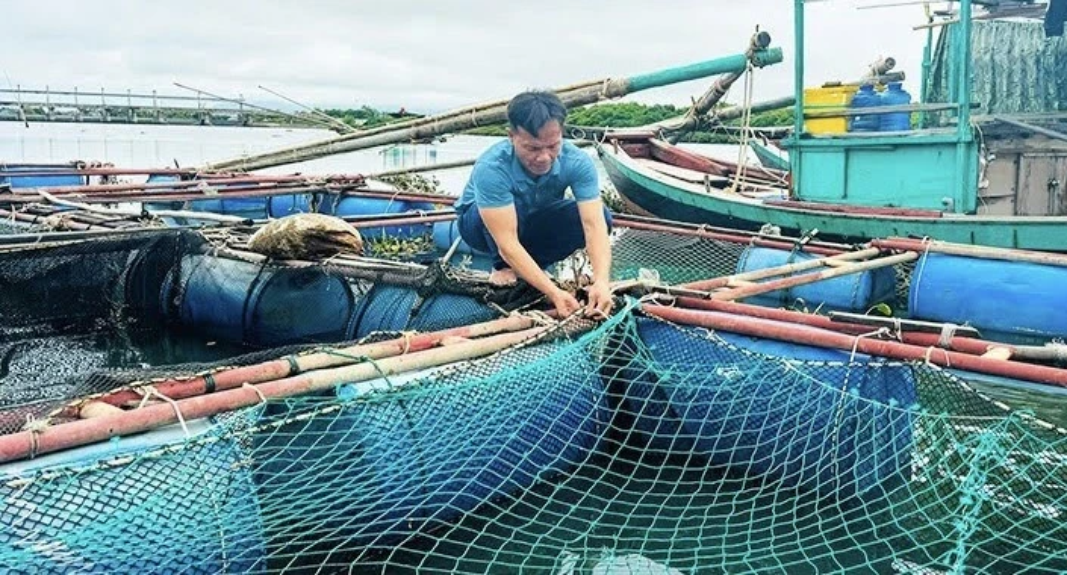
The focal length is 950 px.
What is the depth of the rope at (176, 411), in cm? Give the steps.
Opposite edges: (148, 387), (190, 434)
True size ≈ 19.5 cm
Apparent size = √((190 − 148)² + (434 − 387)²) = 63 px
Depth = focal length × true size ÷ apparent size = 950 × 19.5 ÷ 63 = 294.0 cm
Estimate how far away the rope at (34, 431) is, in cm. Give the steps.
Opposite edges: (47, 416), (28, 457)
True size ≈ 12.8 cm
Apparent size = √((47 − 28)² + (457 − 416)²) = 45 px
Depth = focal length × true size ÷ apparent size = 950 × 12.8 ÷ 45 = 270.2 cm
